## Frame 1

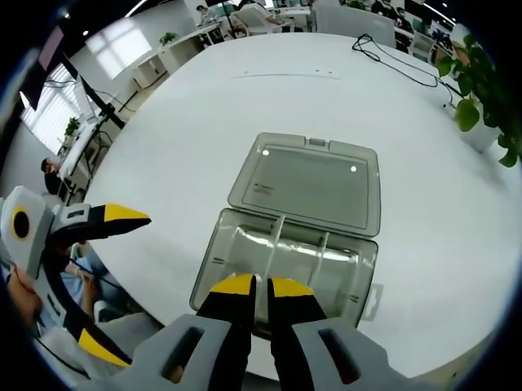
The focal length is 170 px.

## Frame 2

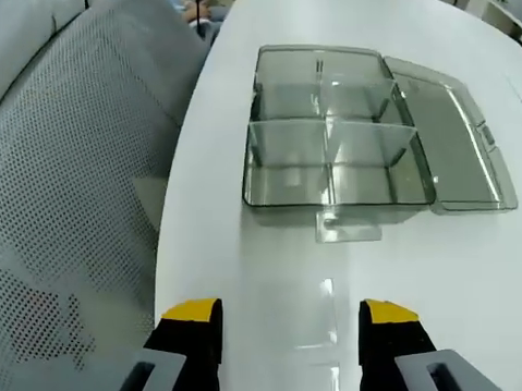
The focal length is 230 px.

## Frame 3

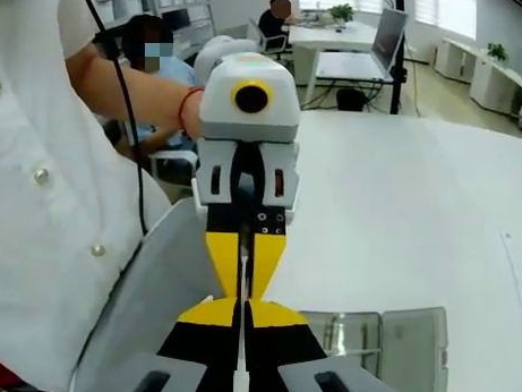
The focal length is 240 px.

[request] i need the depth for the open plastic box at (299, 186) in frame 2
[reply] 17.1 cm
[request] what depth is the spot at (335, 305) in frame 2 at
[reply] 13.5 cm
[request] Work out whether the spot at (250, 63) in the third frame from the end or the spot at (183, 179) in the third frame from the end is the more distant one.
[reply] the spot at (250, 63) in the third frame from the end
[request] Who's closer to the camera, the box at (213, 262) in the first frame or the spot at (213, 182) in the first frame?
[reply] the box at (213, 262) in the first frame
